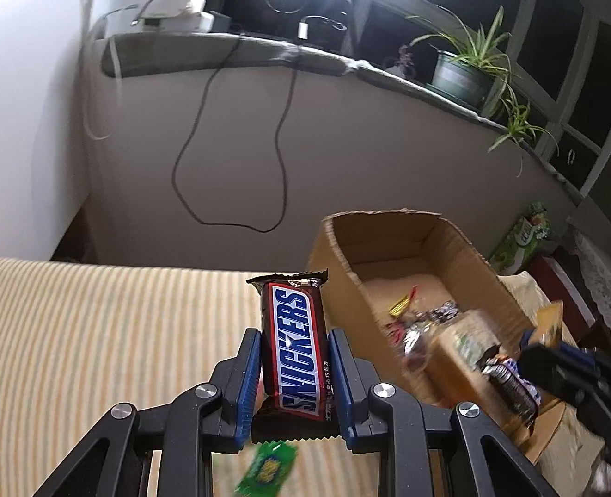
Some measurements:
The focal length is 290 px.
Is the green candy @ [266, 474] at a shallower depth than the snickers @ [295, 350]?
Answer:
no
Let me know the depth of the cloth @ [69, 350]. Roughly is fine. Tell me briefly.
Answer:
The cloth @ [69, 350] is at a depth of 15 centimetres.
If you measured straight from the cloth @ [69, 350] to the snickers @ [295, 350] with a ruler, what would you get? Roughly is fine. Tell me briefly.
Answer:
The cloth @ [69, 350] and the snickers @ [295, 350] sit about 18 centimetres from each other.
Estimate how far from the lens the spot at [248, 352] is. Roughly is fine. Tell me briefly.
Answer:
The spot at [248, 352] lies at roughly 10 centimetres from the camera.
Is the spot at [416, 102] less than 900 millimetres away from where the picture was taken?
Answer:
yes
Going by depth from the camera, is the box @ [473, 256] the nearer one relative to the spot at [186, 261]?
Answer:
yes
